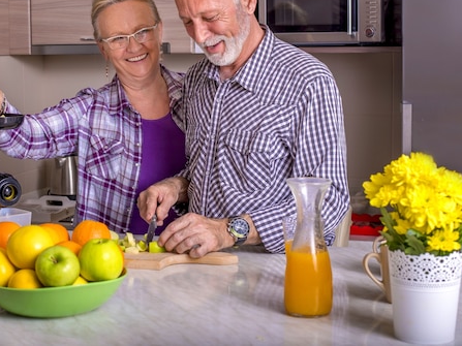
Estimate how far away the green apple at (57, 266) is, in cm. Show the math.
Opposite edges: (34, 266), (80, 266)
Actual size ≈ 7.6 cm
Size in the image = 80 - 34 = 46 px
Focal length ≈ 910 px
Distance = focal length * actual size / size in the image = 910 * 7.6 / 46 = 150.3 cm
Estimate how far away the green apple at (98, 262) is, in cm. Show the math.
Opposite edges: (78, 259), (124, 259)
Actual size ≈ 7.8 cm
Size in the image = 124 - 78 = 46 px
Distance = focal length * actual size / size in the image = 910 * 7.8 / 46 = 154.3 cm
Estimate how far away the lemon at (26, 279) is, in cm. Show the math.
Opposite edges: (7, 284), (41, 284)
Actual size ≈ 5.7 cm
Size in the image = 41 - 7 = 34 px
Distance = focal length * actual size / size in the image = 910 * 5.7 / 34 = 152.6 cm
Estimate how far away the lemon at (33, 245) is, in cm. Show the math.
Opposite edges: (47, 228), (14, 266)
Actual size ≈ 8.7 cm
Size in the image = sqrt((47 - 14)^2 + (266 - 228)^2) = 50 px
Distance = focal length * actual size / size in the image = 910 * 8.7 / 50 = 158.3 cm
